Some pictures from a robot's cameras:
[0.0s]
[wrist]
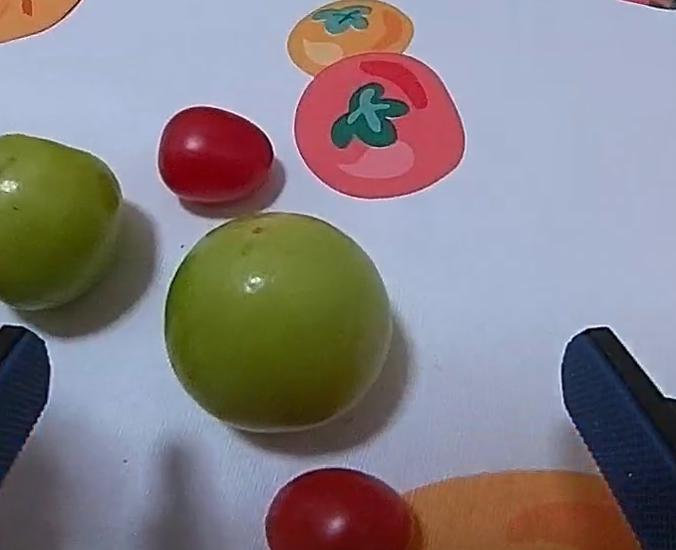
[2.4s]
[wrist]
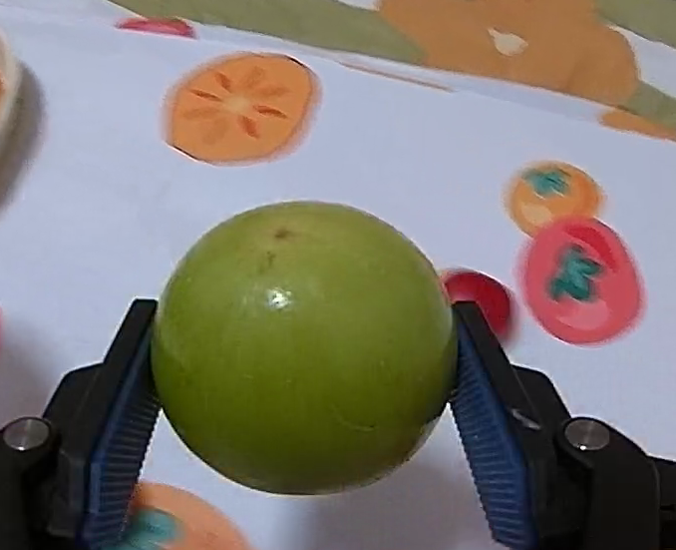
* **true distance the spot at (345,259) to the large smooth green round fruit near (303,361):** 1.7 cm.
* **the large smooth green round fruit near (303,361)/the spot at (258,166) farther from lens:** The spot at (258,166).
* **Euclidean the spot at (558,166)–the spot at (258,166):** 14.9 cm.
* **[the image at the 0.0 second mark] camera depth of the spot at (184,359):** 13.7 cm.
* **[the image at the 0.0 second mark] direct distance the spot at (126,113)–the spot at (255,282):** 12.0 cm.
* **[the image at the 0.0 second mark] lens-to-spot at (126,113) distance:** 21.2 cm.
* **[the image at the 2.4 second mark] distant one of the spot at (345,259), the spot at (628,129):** The spot at (628,129).
